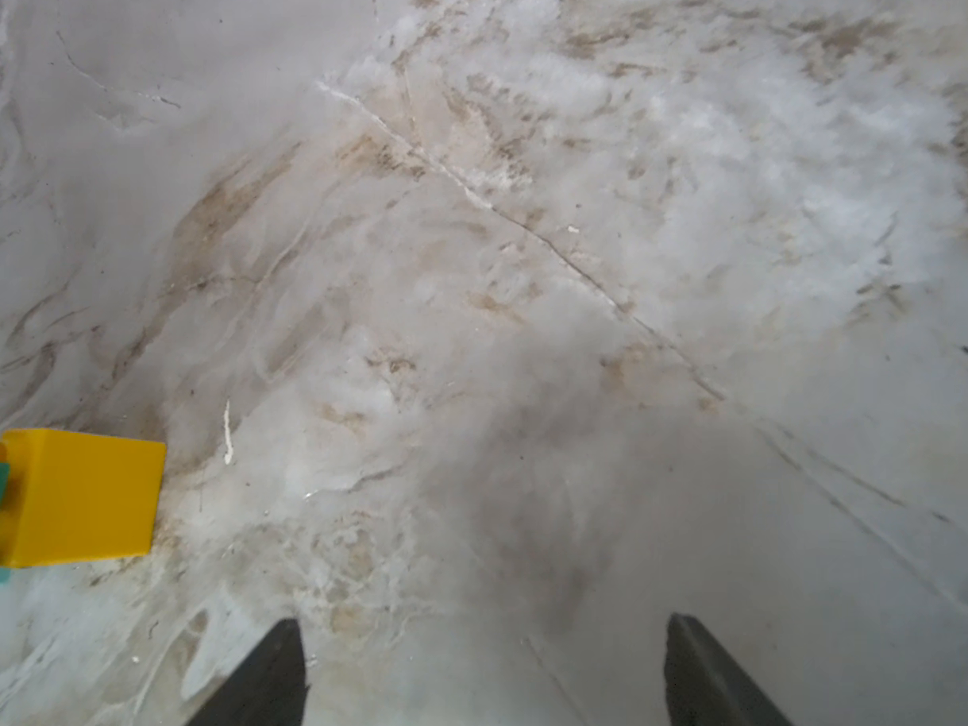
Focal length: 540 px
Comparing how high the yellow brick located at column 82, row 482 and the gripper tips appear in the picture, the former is higher.
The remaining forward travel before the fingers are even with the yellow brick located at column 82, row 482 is 5 cm.
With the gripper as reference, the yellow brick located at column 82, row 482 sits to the left.
